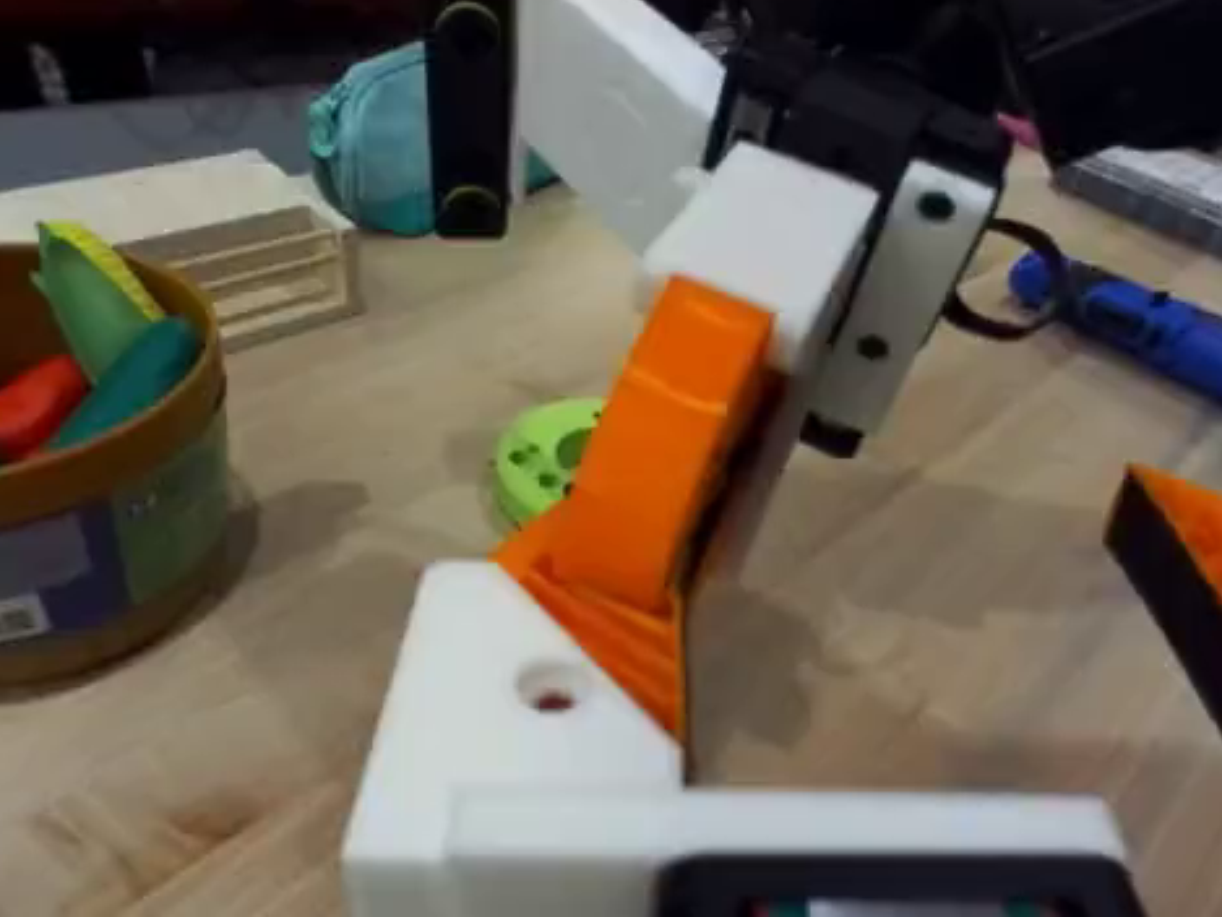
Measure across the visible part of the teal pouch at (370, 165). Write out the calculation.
True size ≈ 9.6 cm
Edge pixels: (365, 61), (374, 228)
Apparent size = sqrt((374 - 365)^2 + (228 - 61)^2) = 167 px
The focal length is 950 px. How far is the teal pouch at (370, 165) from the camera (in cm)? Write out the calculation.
Depth = focal length * true size / apparent size = 950 * 9.6 / 167 = 54.6 cm
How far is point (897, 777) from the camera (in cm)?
33.6
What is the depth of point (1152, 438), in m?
0.532
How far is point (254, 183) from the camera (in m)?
0.510
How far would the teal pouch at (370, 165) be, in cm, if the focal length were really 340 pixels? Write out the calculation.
Depth = focal length * true size / apparent size = 340 * 9.6 / 167 = 19.5 cm
